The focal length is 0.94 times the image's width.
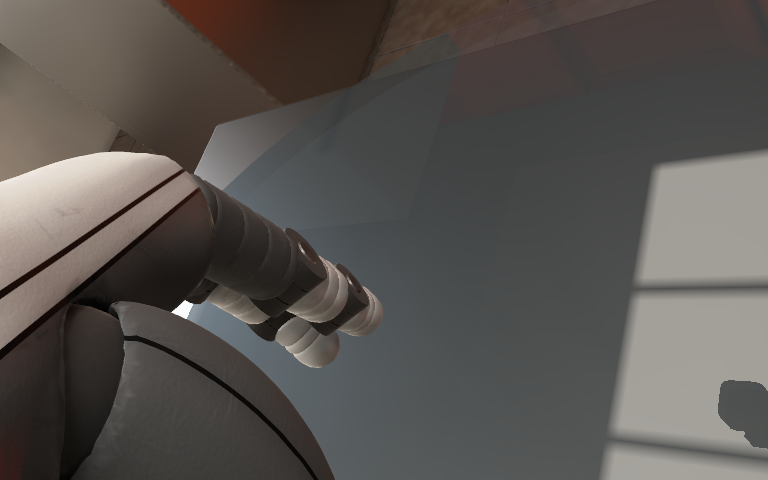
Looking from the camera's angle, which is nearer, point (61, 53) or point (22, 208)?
point (22, 208)

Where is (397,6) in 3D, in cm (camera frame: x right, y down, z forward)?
(4.2, -72.7, 226.0)

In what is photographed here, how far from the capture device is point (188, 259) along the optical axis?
11.4cm

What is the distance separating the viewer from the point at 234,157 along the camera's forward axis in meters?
0.884

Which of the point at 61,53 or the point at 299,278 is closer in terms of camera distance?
the point at 299,278

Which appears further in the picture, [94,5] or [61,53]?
[61,53]

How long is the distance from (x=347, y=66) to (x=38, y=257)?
210.6cm

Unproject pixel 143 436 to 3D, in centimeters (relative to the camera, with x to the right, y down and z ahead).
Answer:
(-2.6, 2.1, 7.9)

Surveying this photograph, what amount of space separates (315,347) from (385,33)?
83.35 inches

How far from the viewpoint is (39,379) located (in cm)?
7.0

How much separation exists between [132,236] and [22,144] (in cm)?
319.0

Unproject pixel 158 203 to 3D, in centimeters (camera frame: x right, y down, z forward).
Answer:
(-3.5, -0.6, 11.3)

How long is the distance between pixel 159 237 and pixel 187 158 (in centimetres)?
236.0

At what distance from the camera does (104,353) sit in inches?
3.19

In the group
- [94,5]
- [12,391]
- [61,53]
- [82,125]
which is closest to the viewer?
[12,391]

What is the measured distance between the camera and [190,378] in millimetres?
83

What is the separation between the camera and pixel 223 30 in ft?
5.903

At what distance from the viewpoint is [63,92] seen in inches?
120.81

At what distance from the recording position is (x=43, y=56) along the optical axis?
6.754 ft

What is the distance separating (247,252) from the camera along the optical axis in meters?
0.151

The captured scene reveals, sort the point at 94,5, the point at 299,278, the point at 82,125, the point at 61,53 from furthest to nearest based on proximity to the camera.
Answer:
the point at 82,125 → the point at 61,53 → the point at 94,5 → the point at 299,278

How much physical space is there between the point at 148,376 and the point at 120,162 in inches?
1.87
